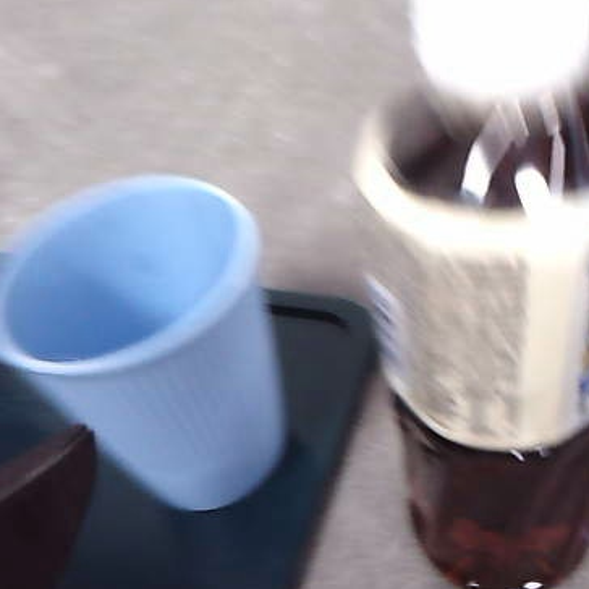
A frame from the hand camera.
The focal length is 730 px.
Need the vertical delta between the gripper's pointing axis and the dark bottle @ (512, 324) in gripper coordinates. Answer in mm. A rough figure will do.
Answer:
According to the wrist camera, the dark bottle @ (512, 324) sits relative to the claw's center line at 5 mm up.
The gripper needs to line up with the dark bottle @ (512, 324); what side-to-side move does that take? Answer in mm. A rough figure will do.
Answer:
The lateral move that lines the hand up with the dark bottle @ (512, 324) is 31 mm to the right.
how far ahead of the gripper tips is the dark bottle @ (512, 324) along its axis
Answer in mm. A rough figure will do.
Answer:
Along where the gripper points, the separation between its tips and the dark bottle @ (512, 324) is 37 mm.
